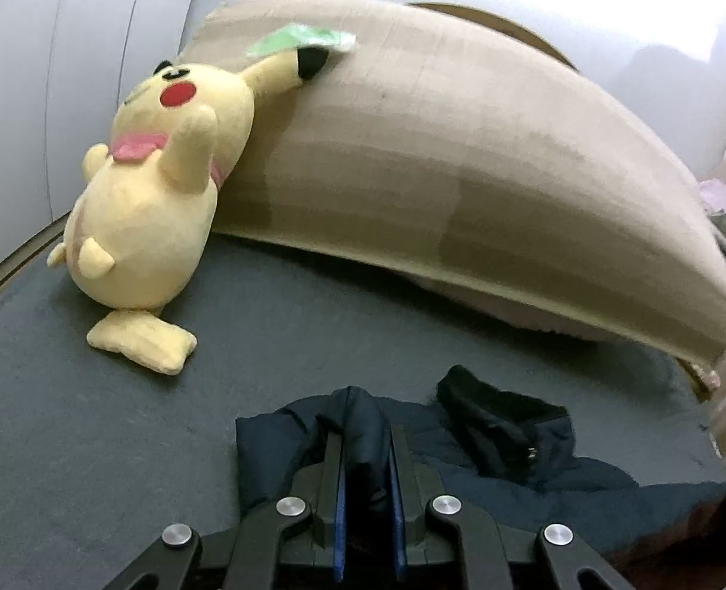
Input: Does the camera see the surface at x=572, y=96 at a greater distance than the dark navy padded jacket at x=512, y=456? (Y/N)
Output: Y.
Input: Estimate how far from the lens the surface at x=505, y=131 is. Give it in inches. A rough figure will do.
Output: 16 inches.
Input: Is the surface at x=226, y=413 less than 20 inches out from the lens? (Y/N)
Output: Y.
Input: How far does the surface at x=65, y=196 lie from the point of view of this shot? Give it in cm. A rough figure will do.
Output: 94 centimeters.
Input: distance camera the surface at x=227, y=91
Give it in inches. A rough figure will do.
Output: 13 inches.
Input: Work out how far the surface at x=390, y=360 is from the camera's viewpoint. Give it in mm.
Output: 411 millimeters.
